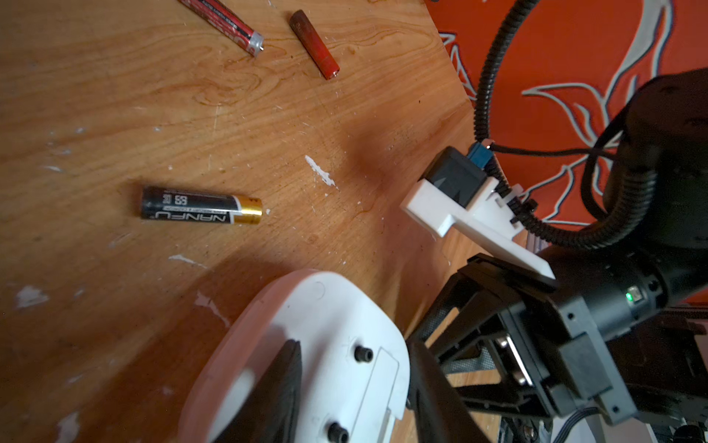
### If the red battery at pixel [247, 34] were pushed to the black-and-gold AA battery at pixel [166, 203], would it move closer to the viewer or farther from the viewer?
Closer

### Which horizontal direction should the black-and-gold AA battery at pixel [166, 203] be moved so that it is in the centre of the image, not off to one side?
Right

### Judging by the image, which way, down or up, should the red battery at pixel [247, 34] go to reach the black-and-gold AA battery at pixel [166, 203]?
Down

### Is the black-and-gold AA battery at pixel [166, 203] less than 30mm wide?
Yes

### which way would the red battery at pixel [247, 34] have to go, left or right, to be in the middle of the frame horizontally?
Right

